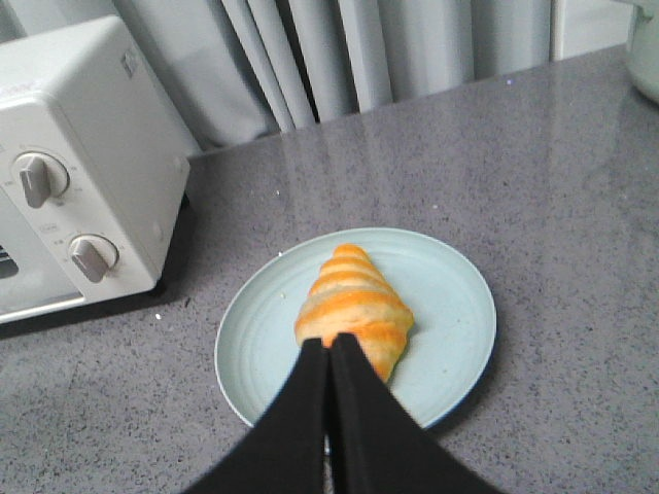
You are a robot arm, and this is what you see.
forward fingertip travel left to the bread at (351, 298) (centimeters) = 20.3
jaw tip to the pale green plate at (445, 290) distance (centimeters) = 28.2
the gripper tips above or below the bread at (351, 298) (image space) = below
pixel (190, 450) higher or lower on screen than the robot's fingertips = lower
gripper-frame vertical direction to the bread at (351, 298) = down
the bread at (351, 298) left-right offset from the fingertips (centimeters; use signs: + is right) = 1.4
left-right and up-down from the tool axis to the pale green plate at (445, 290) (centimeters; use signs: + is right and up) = (8.9, -10.4)
